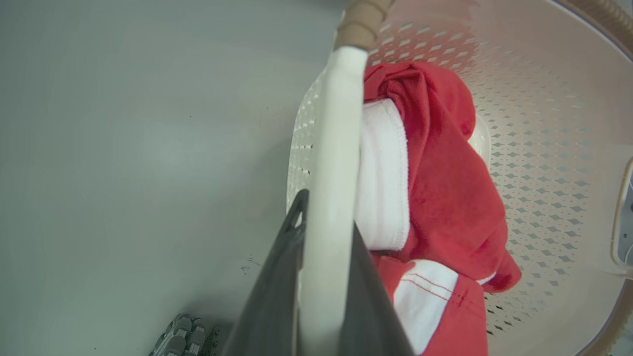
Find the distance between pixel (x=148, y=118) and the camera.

Roughly 32.8cm

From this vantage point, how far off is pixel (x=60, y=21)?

Roughly 27.0cm

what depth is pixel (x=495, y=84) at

Roughly 21.4cm

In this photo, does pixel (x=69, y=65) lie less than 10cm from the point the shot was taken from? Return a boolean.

False

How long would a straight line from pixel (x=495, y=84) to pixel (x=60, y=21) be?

Roughly 49.5cm

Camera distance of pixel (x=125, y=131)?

Roughly 32.0cm

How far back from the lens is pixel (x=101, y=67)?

Roughly 29.7cm

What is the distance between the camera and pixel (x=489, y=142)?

Roughly 26.8cm

